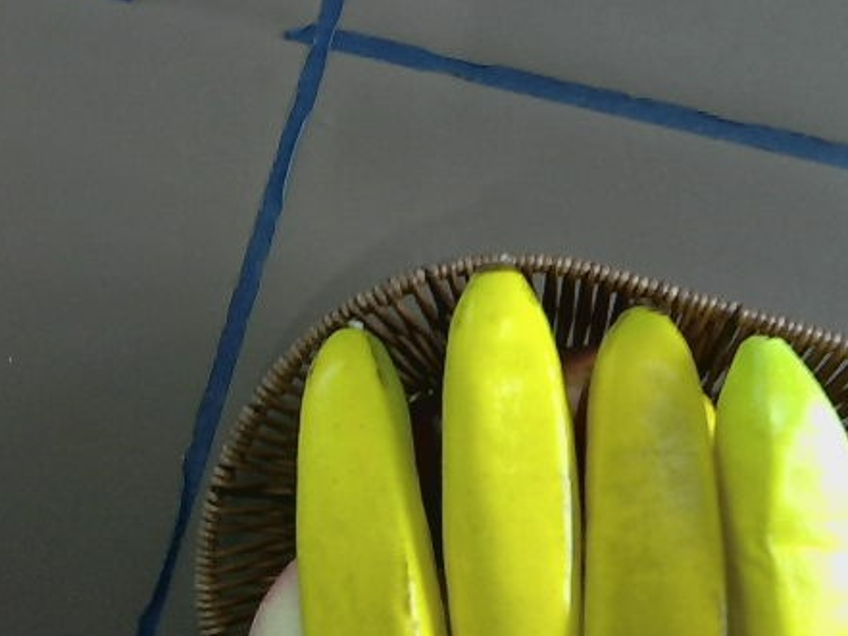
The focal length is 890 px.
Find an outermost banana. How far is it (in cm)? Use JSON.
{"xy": [372, 602], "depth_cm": 20.9}
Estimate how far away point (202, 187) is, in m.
0.388
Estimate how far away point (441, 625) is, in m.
0.208
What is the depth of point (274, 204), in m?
0.382
